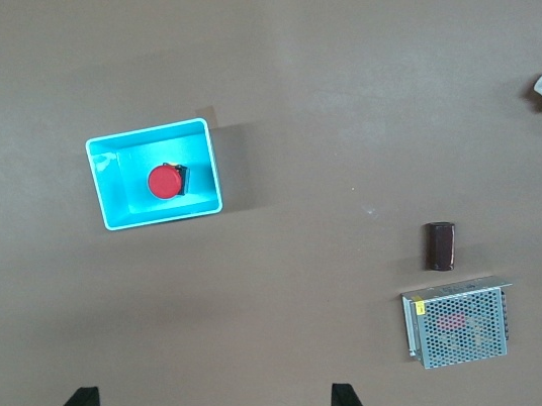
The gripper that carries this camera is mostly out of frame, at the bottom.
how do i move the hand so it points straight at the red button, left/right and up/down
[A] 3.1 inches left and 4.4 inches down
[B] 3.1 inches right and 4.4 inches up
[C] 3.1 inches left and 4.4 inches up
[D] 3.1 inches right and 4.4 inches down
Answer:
C
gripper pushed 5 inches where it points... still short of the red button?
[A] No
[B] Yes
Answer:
B
